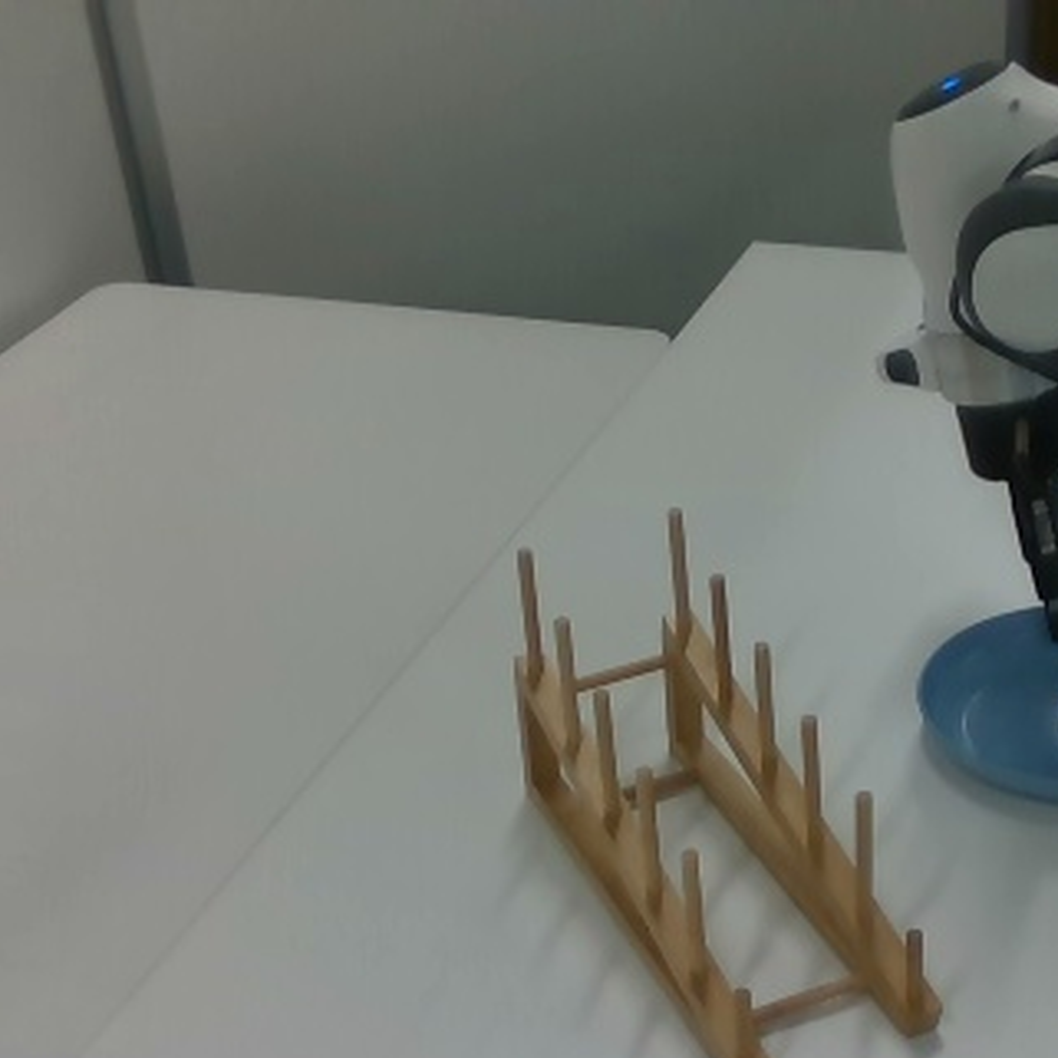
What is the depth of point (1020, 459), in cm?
121.8
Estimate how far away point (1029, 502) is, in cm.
123.1
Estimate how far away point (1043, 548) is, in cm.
122.3
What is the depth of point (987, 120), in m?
1.111
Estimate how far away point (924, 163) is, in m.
1.129
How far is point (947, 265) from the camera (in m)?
1.156
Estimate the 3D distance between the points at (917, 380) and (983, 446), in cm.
6.1
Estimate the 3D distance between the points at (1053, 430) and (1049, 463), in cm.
2.0
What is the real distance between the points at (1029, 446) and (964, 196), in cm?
16.1
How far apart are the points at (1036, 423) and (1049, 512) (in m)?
0.058
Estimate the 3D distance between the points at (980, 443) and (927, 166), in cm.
17.6
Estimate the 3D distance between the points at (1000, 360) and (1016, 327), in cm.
12.5
